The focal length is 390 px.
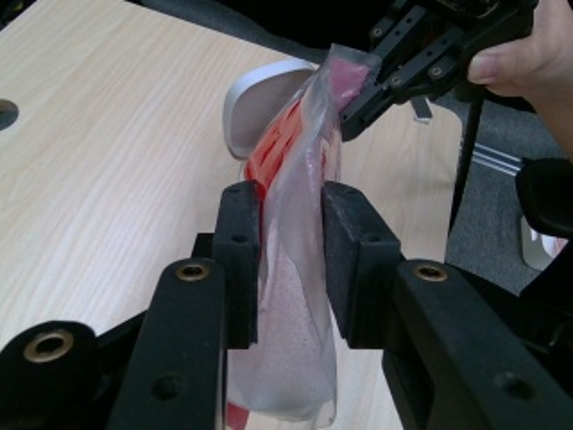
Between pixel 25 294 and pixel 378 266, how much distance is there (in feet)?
1.174

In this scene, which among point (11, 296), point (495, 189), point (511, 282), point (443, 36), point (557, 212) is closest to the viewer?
point (443, 36)

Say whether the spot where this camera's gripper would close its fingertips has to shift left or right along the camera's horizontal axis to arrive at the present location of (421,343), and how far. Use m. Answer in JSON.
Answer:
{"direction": "right", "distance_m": 0.019}

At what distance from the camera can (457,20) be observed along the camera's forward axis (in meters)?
0.255

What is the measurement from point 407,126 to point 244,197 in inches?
17.52

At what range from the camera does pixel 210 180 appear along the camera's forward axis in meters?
0.418

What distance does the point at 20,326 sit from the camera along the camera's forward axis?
1.042 feet

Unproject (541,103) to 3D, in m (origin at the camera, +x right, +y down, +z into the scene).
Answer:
(0.202, -0.089, 0.319)

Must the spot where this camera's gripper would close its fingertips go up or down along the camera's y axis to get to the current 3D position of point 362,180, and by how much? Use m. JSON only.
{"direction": "up", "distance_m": 0.042}

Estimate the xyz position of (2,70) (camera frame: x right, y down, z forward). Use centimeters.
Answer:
(-34.3, -17.4, 44.6)

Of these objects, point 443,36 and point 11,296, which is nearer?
point 443,36

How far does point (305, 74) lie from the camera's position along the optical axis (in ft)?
0.888

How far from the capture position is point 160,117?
44.8 centimetres

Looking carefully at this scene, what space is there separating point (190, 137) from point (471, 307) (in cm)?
41.4

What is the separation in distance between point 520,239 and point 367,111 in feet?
3.827

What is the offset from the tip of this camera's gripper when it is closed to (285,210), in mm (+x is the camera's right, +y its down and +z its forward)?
(-3, -3, -9)

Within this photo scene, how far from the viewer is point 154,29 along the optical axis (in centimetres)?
51.8

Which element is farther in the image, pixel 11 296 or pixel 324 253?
pixel 11 296

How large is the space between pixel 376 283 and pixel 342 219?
0.055 ft

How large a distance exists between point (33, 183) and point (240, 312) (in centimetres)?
39.4

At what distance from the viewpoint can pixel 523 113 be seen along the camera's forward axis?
148.2 centimetres

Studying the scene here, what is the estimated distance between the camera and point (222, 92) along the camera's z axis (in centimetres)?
48.3

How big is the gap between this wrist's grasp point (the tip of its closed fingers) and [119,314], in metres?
0.284

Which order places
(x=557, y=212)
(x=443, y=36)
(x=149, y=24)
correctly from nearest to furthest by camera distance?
(x=443, y=36)
(x=557, y=212)
(x=149, y=24)

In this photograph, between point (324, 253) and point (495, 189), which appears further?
point (495, 189)

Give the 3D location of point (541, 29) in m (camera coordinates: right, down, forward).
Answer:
(0.163, -0.119, 0.257)

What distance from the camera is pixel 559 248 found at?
3.700ft
